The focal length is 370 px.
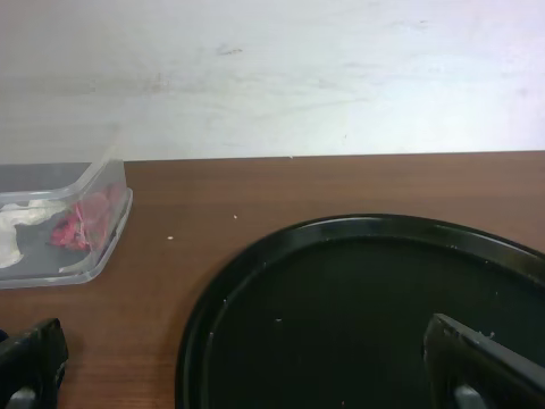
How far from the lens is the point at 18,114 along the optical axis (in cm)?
57.6

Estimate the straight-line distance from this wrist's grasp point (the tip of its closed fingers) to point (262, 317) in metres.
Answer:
0.24

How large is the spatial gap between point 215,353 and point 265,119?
408mm

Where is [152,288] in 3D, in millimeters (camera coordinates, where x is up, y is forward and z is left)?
(-82, 356, 118)

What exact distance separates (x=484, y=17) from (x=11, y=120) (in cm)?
74.7

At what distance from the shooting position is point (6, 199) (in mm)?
291

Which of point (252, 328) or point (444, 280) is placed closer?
point (252, 328)

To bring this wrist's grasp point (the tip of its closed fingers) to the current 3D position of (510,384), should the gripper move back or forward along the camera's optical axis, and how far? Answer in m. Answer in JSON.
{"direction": "back", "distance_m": 0.026}

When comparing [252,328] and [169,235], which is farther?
[169,235]

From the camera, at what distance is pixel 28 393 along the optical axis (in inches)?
3.09

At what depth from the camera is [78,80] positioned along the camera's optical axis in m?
0.55

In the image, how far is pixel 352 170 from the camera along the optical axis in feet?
1.93

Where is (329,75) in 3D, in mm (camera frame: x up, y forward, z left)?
(198, 573, -87)

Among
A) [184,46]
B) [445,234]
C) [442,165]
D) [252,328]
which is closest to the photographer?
[252,328]

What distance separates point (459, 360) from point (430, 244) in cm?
35.5

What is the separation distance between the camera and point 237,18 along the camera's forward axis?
52.7 centimetres

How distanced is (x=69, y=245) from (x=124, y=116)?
31.4 centimetres

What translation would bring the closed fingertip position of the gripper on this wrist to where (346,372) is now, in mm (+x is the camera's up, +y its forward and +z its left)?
(-91, 183, -63)

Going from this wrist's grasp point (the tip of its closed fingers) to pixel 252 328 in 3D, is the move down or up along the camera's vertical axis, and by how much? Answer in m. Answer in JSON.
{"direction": "down", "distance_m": 0.071}

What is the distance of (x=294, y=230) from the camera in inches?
16.10

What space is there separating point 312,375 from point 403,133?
468mm

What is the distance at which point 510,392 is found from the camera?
0.07 m

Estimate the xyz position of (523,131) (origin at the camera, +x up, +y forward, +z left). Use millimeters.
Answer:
(121, 632, -413)

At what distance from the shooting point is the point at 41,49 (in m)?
0.53

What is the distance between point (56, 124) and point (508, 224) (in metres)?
0.67

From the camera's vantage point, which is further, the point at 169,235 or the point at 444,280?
the point at 169,235

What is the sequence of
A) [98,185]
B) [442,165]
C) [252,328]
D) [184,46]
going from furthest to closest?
[442,165] → [184,46] → [98,185] → [252,328]
